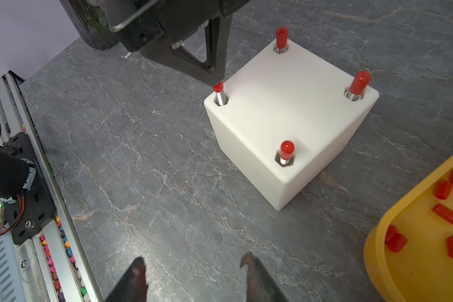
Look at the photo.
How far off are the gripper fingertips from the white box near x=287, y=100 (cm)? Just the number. 16.1
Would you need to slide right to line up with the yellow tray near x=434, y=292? yes
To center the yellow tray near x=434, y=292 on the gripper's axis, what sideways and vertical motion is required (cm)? right 21.7 and down 11.7
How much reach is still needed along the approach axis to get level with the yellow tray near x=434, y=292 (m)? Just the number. 0.066
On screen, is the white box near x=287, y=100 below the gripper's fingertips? no
